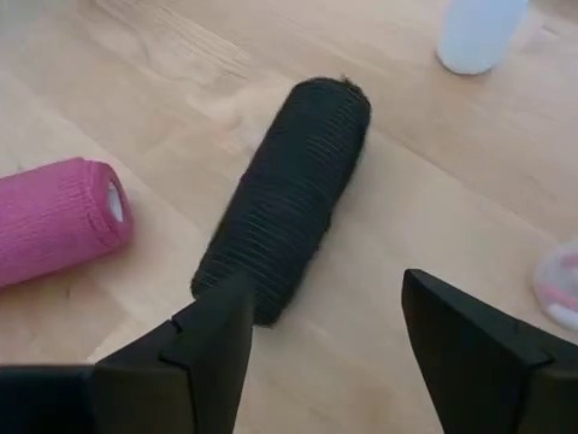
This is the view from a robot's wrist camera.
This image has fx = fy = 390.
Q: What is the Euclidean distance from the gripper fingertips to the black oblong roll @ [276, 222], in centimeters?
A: I estimate 3.7 cm.
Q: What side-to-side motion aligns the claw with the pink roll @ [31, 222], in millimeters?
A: Should be 106 mm to the left.
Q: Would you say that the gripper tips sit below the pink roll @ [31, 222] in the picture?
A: Yes.
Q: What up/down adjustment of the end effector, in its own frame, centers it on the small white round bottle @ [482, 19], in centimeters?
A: The up/down offset of the small white round bottle @ [482, 19] from the tool axis, in gripper coordinates, is 7.9 cm up.
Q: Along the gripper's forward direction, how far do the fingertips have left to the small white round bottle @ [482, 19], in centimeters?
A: I'd say 10.3 cm.
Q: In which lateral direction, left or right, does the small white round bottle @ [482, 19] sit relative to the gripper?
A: For the small white round bottle @ [482, 19], it's right.
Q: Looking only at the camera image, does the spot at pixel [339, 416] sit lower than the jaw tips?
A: Yes.
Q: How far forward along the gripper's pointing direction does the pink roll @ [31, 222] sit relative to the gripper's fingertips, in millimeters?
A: Something like 37 mm.
